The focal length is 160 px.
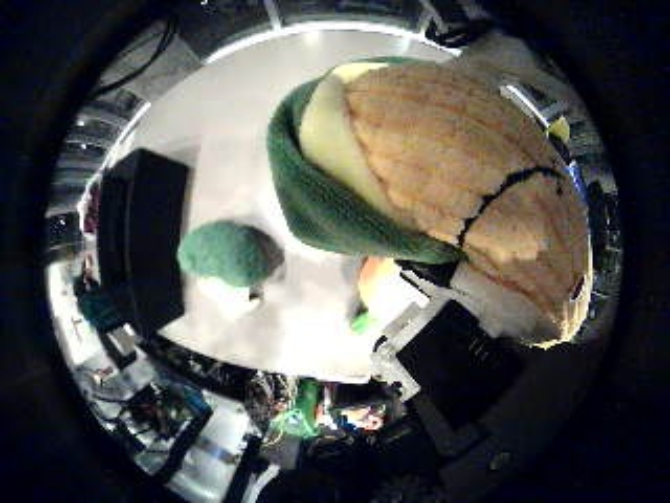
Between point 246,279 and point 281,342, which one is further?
point 281,342

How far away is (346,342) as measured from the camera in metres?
0.273

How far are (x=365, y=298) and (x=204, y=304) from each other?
0.345 meters

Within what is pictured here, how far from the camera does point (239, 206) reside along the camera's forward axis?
10.18 inches

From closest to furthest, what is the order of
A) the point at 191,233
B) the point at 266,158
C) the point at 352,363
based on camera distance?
the point at 191,233 → the point at 266,158 → the point at 352,363

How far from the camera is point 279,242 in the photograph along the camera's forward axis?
0.262 m

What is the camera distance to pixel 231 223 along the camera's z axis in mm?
203

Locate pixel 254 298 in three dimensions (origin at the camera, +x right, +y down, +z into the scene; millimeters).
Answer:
(-147, 96, 272)

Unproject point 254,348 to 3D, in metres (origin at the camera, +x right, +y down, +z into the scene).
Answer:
(-0.168, 0.218, 0.283)

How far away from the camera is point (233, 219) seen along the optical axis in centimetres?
26.1

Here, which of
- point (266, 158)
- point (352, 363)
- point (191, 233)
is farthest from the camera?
point (352, 363)

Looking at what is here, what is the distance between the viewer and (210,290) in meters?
0.217

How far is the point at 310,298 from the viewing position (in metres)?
0.268

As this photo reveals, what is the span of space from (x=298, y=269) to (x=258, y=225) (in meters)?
0.105

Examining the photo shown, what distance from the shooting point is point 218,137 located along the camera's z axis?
24.7cm

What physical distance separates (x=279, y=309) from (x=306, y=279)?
0.261ft

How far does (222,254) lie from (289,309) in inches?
6.10

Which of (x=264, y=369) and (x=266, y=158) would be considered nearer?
(x=266, y=158)

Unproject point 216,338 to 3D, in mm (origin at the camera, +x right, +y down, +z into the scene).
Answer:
(-273, 214, 286)

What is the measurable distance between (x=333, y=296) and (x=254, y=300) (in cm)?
14.0

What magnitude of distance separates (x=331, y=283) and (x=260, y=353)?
22.7cm

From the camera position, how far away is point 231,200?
0.258m
